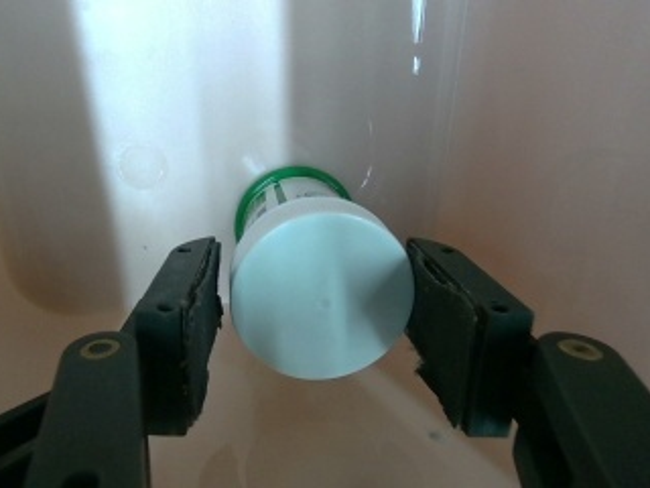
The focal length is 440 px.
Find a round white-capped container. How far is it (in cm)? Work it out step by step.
Location: (321, 275)
Edge pixels: (245, 342), (373, 214)
Apparent span = √((373 − 245)² + (342 − 214)²) = 181 px
Real span ≈ 3.2 cm
Distance = focal length × real span ÷ apparent span = 440 × 3.2 ÷ 181 = 7.8 cm
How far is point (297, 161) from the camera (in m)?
0.138
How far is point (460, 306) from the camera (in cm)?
7.0
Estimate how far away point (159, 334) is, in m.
0.070
